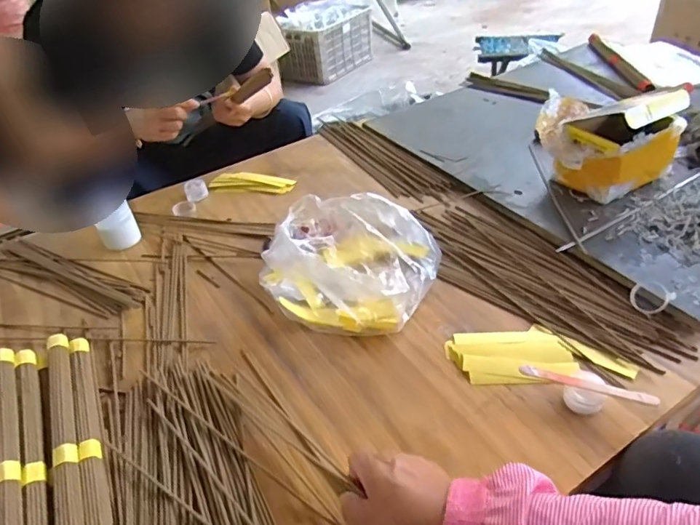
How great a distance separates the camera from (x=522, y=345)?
55.4 centimetres

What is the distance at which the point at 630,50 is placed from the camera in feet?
3.748

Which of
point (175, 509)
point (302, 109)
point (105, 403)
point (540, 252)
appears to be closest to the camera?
point (175, 509)

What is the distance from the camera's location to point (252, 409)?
0.520 meters

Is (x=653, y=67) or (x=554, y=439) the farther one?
(x=653, y=67)

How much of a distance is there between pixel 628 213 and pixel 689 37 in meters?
1.350

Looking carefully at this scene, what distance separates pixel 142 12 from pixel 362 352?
0.682 m

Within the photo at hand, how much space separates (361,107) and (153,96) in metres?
0.665

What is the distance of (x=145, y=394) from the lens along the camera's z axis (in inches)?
21.24

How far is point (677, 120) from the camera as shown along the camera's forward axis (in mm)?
696

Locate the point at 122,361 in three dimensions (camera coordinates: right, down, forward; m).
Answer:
(-0.263, 0.114, 0.584)

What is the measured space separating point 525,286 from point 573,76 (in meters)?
0.684

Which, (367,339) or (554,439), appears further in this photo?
(367,339)

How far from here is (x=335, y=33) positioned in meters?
2.327

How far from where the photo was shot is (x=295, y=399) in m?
0.529

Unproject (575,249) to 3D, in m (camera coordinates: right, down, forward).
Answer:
(0.290, -0.017, 0.649)

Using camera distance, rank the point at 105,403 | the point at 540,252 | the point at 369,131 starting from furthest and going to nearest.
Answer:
the point at 369,131
the point at 540,252
the point at 105,403

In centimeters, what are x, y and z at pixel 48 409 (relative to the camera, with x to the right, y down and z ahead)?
(-30.7, 15.0, 51.3)

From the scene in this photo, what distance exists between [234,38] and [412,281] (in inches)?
25.62

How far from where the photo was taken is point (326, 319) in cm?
59.9

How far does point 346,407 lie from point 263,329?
15.5cm

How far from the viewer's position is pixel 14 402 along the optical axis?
1.645 feet

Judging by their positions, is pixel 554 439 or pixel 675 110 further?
pixel 675 110
